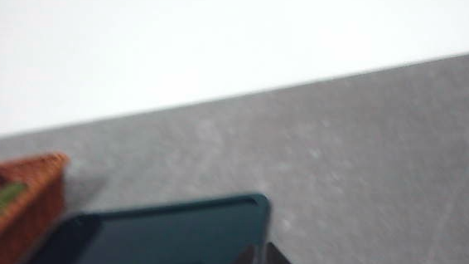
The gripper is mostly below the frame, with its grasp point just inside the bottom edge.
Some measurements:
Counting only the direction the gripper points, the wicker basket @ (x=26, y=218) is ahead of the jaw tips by 270 mm.
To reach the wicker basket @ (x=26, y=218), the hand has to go left.
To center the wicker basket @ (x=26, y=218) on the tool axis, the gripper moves 263 mm left and 137 mm down.
